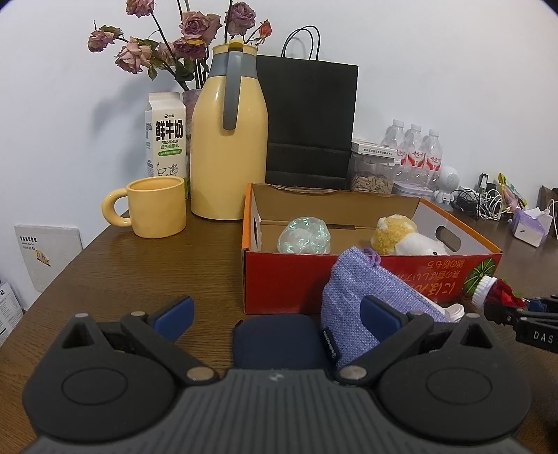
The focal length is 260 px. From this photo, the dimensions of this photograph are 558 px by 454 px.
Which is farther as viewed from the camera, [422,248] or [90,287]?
[422,248]

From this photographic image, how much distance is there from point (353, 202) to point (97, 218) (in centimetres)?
75.3

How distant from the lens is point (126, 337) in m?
0.08

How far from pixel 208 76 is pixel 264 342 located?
417mm

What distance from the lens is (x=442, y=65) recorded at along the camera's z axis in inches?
21.57

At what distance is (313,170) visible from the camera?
0.56 meters

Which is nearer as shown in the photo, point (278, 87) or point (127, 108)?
point (278, 87)

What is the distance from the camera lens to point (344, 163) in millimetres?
556

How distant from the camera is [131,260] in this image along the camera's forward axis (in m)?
0.31

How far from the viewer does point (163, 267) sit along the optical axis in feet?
1.00

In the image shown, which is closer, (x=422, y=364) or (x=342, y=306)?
(x=422, y=364)

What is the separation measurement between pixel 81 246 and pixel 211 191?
65.7 cm

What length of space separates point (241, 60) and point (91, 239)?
2.477ft

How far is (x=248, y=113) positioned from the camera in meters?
0.39

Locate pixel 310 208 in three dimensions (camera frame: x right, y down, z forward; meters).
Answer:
(0.056, -0.043, 0.439)

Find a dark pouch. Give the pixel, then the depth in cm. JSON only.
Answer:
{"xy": [279, 341], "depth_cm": 17.9}

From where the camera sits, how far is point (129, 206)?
35.6 centimetres

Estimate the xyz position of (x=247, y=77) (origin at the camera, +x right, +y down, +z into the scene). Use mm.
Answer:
(-50, -261, 379)
